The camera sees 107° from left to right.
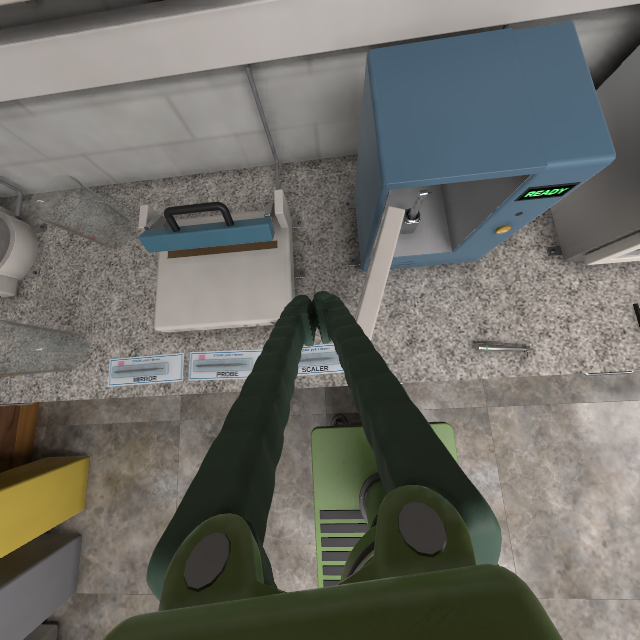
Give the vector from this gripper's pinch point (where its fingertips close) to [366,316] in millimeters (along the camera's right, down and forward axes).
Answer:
(60, 1, 43)

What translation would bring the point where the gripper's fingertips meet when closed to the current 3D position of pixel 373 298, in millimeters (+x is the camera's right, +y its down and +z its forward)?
(69, -20, 46)

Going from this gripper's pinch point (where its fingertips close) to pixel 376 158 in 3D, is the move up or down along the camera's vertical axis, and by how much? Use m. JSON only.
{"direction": "up", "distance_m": 0.216}

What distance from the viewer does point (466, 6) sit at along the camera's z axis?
1.180ft

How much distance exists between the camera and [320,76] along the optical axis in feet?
1.535

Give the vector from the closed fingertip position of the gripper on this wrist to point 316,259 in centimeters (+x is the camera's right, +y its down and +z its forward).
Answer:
(-0.4, -15.1, 37.5)

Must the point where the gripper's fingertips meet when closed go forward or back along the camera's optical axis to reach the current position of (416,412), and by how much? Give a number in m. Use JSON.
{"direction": "back", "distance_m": 0.153}

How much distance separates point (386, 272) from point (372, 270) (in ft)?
0.055

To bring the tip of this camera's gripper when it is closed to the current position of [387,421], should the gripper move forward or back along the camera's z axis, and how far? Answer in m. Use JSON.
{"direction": "back", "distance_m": 0.154}

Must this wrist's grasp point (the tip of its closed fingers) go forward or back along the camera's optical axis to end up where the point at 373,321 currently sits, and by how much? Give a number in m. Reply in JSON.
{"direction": "forward", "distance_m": 0.041}

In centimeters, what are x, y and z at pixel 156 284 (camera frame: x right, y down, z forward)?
(-44.1, -9.6, 63.4)

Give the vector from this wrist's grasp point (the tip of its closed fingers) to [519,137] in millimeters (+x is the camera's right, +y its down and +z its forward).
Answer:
(255, -223, 60)

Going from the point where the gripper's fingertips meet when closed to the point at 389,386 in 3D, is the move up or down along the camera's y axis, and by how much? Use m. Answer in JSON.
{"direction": "down", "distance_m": 0.032}

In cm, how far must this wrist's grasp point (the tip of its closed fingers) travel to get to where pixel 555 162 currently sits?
34.9

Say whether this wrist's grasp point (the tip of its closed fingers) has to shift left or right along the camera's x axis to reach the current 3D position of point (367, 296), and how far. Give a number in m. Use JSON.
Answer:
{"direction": "right", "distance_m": 0.062}

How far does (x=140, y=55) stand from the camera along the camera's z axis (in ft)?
1.290

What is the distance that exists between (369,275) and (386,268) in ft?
0.072

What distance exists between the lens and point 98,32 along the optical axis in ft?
1.194

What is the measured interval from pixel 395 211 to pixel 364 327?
6.02 inches

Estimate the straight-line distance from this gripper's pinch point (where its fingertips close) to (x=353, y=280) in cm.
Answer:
38.0
